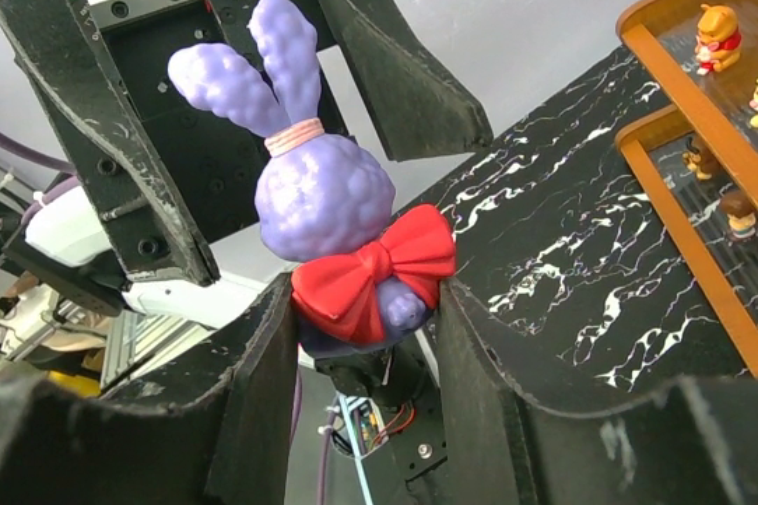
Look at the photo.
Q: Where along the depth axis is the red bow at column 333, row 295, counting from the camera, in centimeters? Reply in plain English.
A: Looking through the camera, the red bow at column 333, row 295 is about 12.3 cm away.
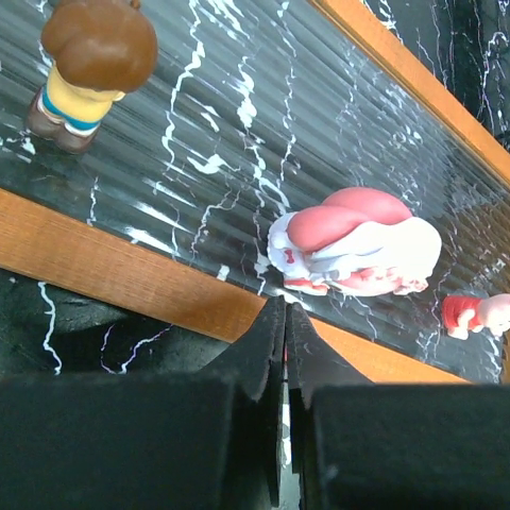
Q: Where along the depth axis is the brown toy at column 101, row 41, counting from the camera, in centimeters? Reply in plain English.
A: Looking through the camera, the brown toy at column 101, row 41 is about 8.8 cm away.
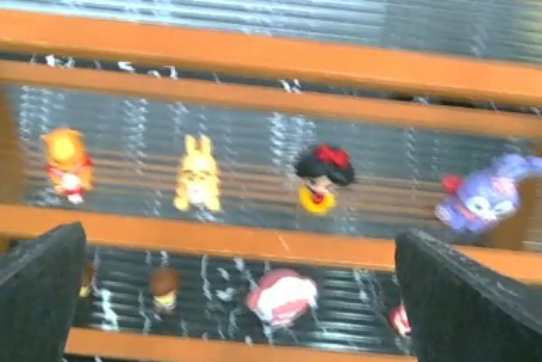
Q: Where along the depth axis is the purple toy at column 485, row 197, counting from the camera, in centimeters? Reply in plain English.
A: Looking through the camera, the purple toy at column 485, row 197 is about 34.4 cm away.
